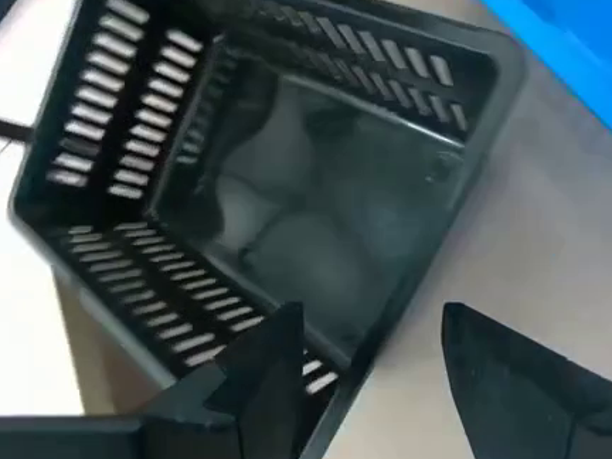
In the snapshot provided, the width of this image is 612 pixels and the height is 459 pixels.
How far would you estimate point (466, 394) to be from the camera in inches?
3.45

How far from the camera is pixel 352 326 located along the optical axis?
0.15 metres

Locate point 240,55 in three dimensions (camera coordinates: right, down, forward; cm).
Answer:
(-2.6, -7.0, 19.0)

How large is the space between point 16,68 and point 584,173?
29.1 cm

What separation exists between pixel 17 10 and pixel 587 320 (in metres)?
0.32

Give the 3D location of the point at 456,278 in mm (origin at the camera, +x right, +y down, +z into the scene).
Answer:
(44, 14, 131)

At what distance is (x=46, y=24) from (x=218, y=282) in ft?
0.60

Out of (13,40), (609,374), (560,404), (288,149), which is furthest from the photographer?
(13,40)

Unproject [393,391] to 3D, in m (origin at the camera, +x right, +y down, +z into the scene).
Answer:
(0.027, 0.050, 0.140)

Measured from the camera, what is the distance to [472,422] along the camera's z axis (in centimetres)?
8.5

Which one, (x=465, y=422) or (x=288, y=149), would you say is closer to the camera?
(x=465, y=422)

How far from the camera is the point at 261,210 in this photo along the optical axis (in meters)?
0.18

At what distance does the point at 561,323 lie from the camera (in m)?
0.12

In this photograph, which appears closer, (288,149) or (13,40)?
(288,149)

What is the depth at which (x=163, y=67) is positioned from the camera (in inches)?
7.46

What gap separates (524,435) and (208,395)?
47 mm

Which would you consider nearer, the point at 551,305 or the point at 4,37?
the point at 551,305

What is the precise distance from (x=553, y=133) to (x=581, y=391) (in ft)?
0.27

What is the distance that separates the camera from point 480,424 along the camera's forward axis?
8.2cm

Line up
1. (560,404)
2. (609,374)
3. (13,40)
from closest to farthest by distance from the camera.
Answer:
(560,404)
(609,374)
(13,40)

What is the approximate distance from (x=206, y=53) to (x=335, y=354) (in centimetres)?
13.4

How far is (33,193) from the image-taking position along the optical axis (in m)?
0.18

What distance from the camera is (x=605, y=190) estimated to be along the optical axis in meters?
0.11
